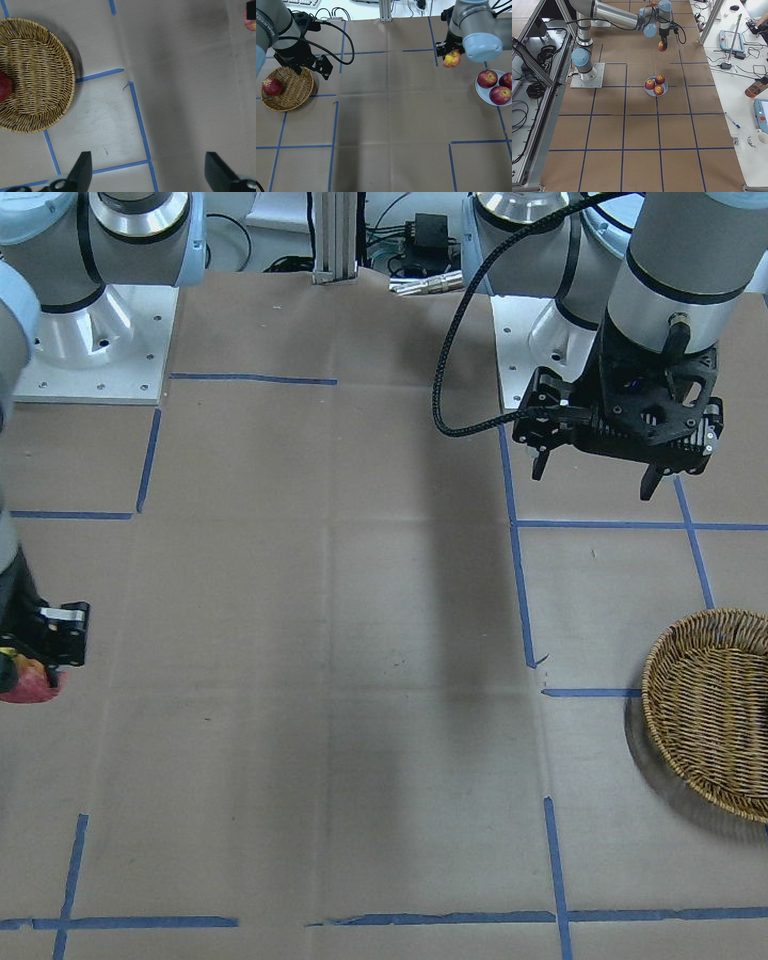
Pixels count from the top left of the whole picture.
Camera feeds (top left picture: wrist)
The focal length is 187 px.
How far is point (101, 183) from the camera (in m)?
0.482
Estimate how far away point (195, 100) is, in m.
0.434
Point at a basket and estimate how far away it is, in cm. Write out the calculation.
Pixel: (40, 79)
Opposite edges: (37, 23), (37, 131)
Size in pixels = 131 - 23 = 108 px
Actual size ~ 23.2 cm
Distance from the camera = focal length * actual size / size in pixels = 187 * 23.2 / 108 = 40.2 cm
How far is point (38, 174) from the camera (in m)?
0.485
